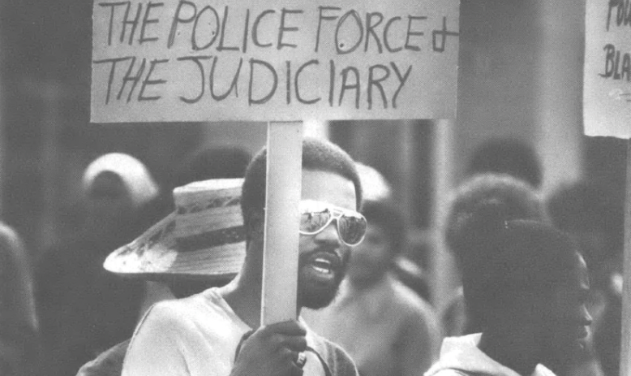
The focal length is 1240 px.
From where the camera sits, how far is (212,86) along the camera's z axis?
2.77 m

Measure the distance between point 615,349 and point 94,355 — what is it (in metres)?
1.51

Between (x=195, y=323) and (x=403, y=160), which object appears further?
(x=403, y=160)

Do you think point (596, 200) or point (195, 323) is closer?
point (195, 323)

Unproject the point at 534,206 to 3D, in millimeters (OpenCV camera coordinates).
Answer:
(613, 52, 3465)

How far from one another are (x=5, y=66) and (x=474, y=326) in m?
1.45

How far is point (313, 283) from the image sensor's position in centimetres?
295

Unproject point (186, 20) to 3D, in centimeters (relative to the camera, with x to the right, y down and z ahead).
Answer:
(-29, -37, 278)

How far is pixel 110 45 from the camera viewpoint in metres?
2.81

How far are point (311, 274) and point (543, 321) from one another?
63 centimetres

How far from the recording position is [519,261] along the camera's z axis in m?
3.24

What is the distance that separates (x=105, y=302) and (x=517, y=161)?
48.4 inches

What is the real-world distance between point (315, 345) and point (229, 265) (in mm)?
300

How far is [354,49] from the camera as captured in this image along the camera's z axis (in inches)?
108

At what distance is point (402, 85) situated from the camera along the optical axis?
274 cm

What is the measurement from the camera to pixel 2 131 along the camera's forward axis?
346 centimetres

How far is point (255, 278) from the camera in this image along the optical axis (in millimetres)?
3023

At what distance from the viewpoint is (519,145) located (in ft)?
11.7

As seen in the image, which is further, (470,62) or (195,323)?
(470,62)

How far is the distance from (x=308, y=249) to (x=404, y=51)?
1.77 ft

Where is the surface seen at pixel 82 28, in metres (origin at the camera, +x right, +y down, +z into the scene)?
(-0.64, -0.44, 3.40)
